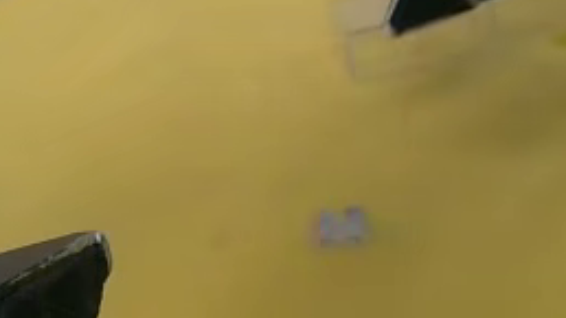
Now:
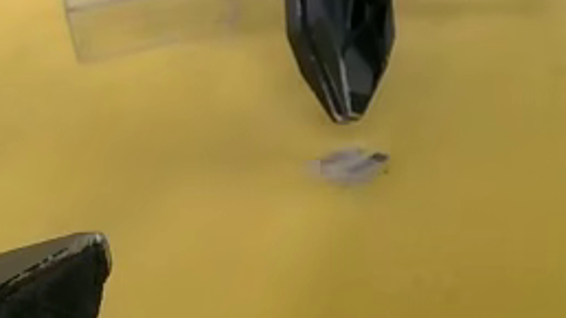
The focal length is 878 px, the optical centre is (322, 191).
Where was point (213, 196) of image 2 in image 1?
[546, 218]
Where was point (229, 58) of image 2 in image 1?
[508, 78]
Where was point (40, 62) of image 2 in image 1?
[317, 80]
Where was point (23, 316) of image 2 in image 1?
on the gripper
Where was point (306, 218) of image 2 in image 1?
out of view
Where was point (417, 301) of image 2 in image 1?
out of view
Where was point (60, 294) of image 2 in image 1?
on the gripper
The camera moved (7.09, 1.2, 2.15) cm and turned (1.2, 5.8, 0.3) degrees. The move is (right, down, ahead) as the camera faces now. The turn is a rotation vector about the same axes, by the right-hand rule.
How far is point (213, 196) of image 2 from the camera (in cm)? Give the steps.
Match in image 1: (546, 218)
Lens distortion: small
Without the rotation = (546, 218) rotated by (-1.2, -5.8, -0.3) degrees = (454, 235)
Parallax in x = 454 - 213 = 241 px
Pixels from centre = 454 - 322 = 132 px
Depth = (focal length × move right - pixels from centre × move ahead) / parallax = (878 × 7.09 - 132 × 2.15) / 241 = (6225.02 - 283.8) / 241 = 5941.22 / 241 = 24.7 cm
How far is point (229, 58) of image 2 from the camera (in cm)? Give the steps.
Match in image 1: (508, 78)
Lens distortion: small
Without the rotation = (508, 78) rotated by (-1.2, -5.8, -0.3) degrees = (416, 98)
Parallax in x = 416 - 229 = 187 px
Pixels from centre = 416 - 322 = 94 px
Depth = (focal length × move right - pixels from centre × move ahead) / parallax = (878 × 7.09 - 94 × 2.15) / 187 = (6225.02 - 202.1) / 187 = 6022.92 / 187 = 32.2 cm
